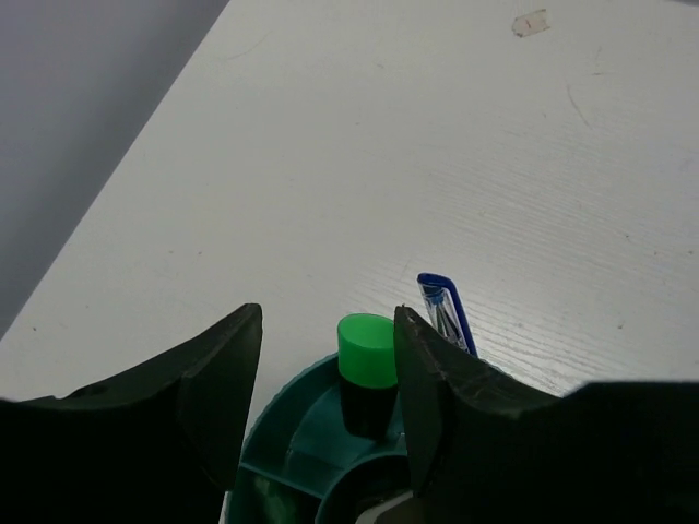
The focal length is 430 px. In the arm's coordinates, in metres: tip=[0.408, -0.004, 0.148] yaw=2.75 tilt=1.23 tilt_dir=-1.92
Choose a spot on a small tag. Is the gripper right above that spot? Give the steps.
Small tag: at (532, 22)
Going straight down, the gripper lands at: (359, 364)
Offset right in the image ≈ 0.143 m
Offset up in the image ≈ 0.267 m
Image right, in the arm's axes = (cos(yaw), sin(yaw)) = (cos(2.75), sin(2.75)) = (-0.924, 0.382)
Image up, in the arm's axes = (-sin(yaw), cos(yaw)) = (-0.382, -0.924)
Move = offset right × image right + offset up × image up = 0.143 × (-0.924, 0.382) + 0.267 × (-0.382, -0.924) = (-0.234, -0.192) m
Target = tip + move = (0.408, -0.004) + (-0.234, -0.192) = (0.174, -0.196) m
Length of the move = √((-0.234)² + (-0.192)²) = 0.303 m
Lined up (within 0.02 m)? 0.303 ≥ 0.02, so no
